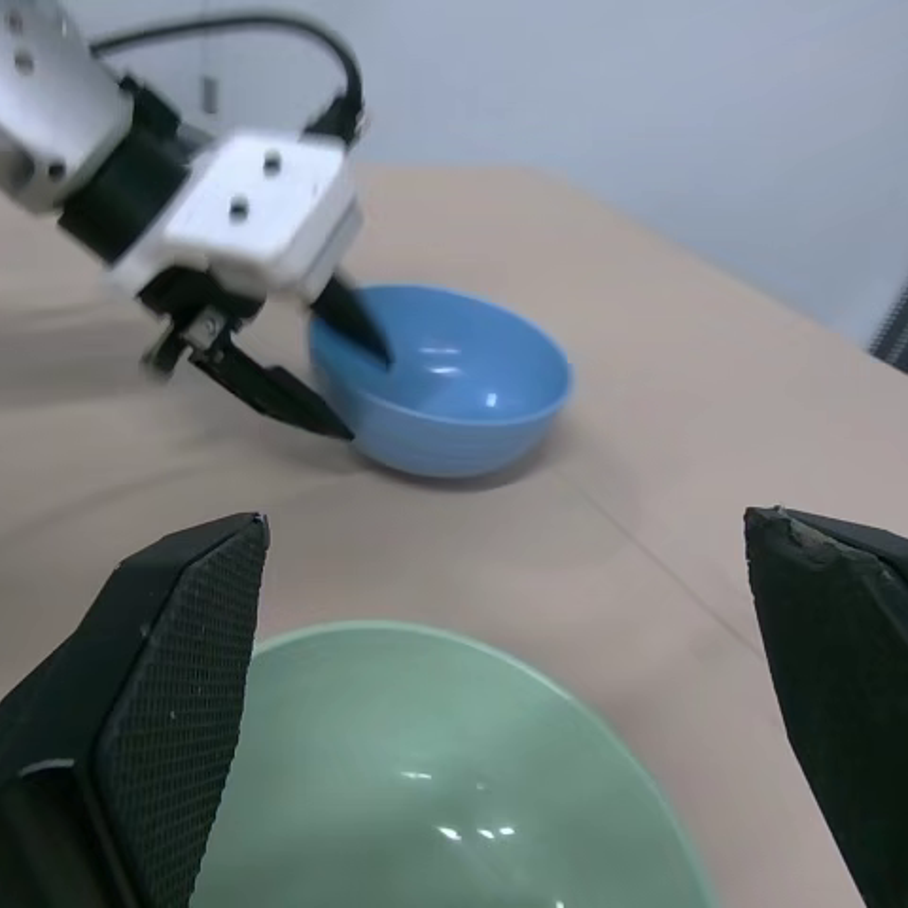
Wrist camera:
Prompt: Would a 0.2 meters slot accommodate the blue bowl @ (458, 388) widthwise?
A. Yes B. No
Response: A

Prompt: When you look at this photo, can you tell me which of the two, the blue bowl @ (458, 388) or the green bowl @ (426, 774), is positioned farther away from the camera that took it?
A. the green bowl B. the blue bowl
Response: B

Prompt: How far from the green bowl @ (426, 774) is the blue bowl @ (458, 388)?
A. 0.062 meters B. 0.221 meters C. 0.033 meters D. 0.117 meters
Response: B

